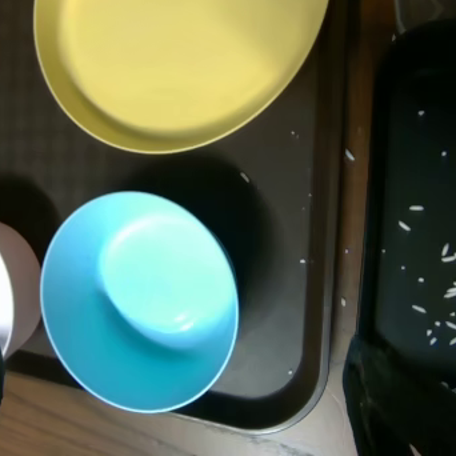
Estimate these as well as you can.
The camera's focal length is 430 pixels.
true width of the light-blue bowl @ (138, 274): 11 centimetres
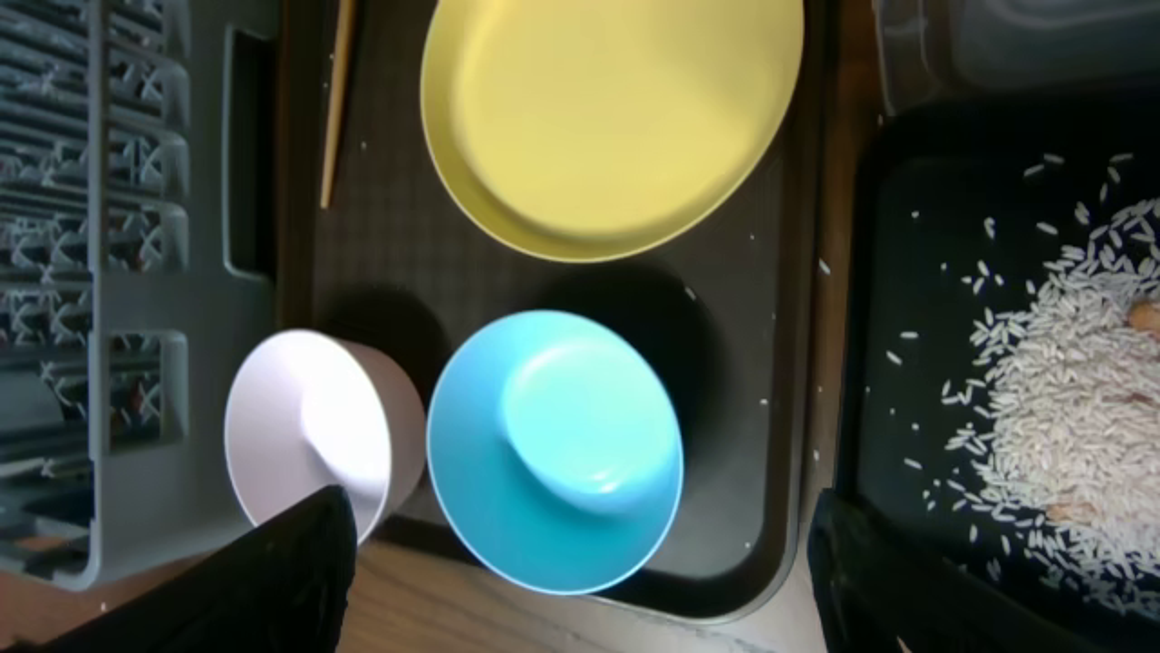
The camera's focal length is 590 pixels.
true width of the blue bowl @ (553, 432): 12 centimetres
